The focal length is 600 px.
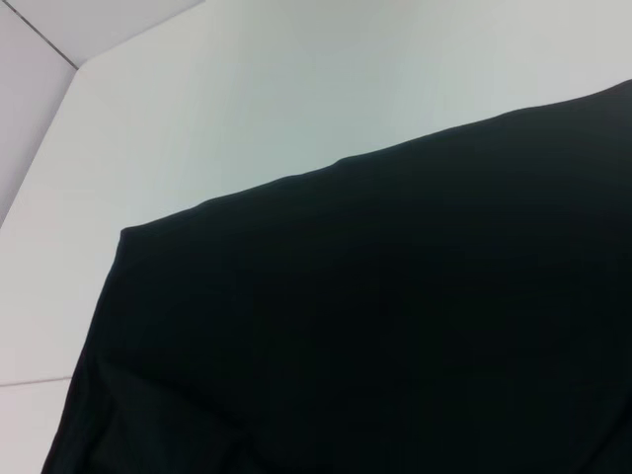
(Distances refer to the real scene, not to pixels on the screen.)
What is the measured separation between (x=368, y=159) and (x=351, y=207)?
0.051m

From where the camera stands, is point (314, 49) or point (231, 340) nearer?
point (231, 340)

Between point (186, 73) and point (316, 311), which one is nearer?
point (316, 311)

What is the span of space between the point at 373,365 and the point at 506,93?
246 millimetres

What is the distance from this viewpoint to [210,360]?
50.0 cm

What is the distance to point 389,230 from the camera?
0.472 metres

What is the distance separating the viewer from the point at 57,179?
2.847 feet

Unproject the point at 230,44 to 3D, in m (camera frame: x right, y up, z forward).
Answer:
(-0.123, 0.258, 0.800)

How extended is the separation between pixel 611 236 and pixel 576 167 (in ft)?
0.202

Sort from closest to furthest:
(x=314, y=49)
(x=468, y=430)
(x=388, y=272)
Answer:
(x=468, y=430), (x=388, y=272), (x=314, y=49)

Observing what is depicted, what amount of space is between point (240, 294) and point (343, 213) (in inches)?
4.53

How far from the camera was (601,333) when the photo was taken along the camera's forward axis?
13.71 inches

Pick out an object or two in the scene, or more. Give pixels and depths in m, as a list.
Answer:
- white table (296, 89): 0.656 m

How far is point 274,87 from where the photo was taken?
68.4 cm

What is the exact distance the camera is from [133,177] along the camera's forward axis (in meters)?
0.752

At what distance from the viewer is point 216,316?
0.525 m

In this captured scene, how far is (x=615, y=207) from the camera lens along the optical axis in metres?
0.384

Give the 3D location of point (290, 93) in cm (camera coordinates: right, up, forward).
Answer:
(-3.5, 16.0, 65.8)
